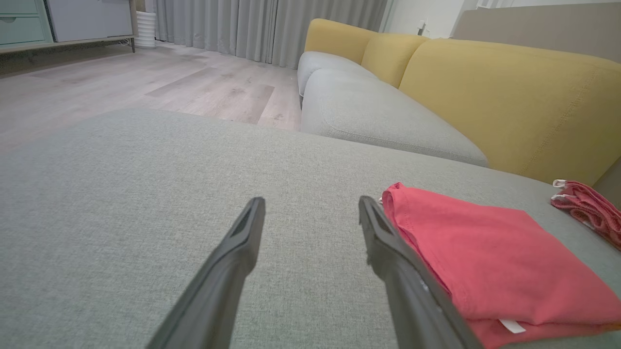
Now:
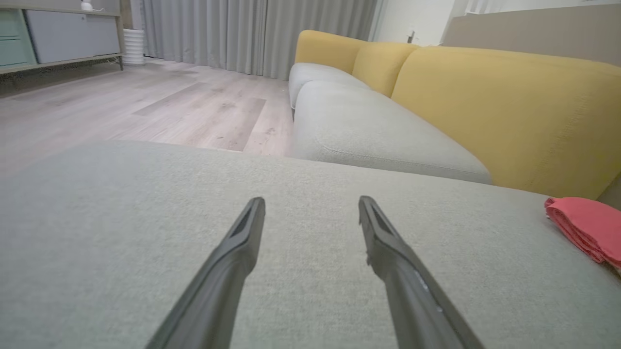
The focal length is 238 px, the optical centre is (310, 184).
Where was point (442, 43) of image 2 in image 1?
[452, 36]
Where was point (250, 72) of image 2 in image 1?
[259, 60]
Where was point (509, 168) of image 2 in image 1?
[506, 156]
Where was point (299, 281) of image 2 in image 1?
[312, 213]
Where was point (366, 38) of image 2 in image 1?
[376, 29]
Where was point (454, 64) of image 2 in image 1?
[461, 56]
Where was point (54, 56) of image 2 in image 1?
[69, 35]
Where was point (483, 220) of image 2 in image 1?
[471, 188]
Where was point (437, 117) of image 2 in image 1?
[441, 107]
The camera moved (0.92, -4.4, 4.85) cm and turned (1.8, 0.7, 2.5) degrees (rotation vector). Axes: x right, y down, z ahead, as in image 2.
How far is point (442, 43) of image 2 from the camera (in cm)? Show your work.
Same point in image 1: (452, 36)
Lens distortion: small
Without the rotation = (452, 36) rotated by (-1.8, -0.7, -2.5) degrees = (439, 41)
Disparity in x = 439 - 442 = -3 px, too small to triangulate
Depth ≈ 158.8 cm
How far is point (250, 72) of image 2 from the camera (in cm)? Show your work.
Same point in image 1: (259, 60)
Lens distortion: small
Without the rotation = (259, 60) rotated by (-1.8, -0.7, -2.5) degrees = (252, 71)
Disparity in x = 252 - 250 = 2 px, too small to triangulate
Depth ≈ 335.4 cm
